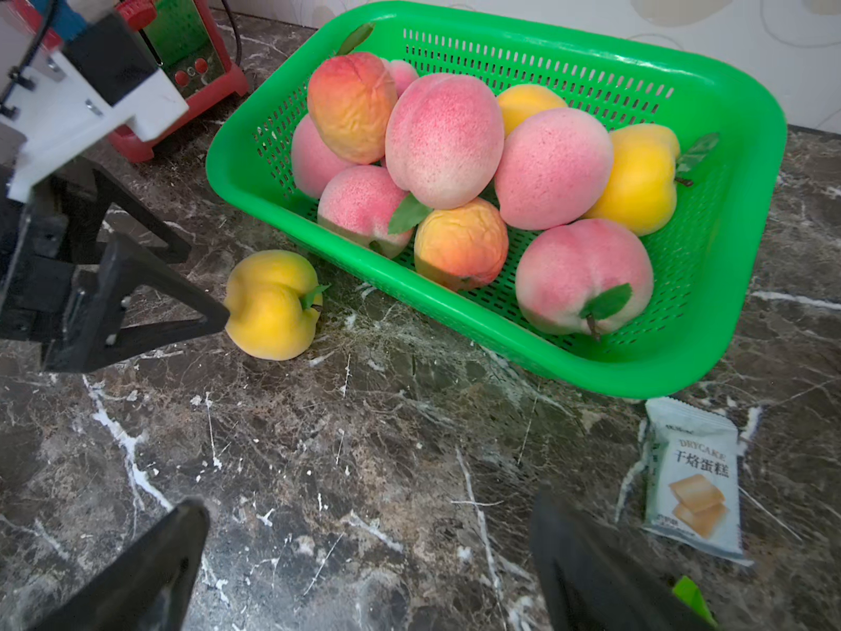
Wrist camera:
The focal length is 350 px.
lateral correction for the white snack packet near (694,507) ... right
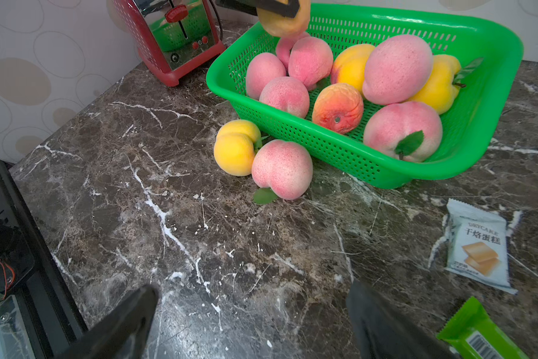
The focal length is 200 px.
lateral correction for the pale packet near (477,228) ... right
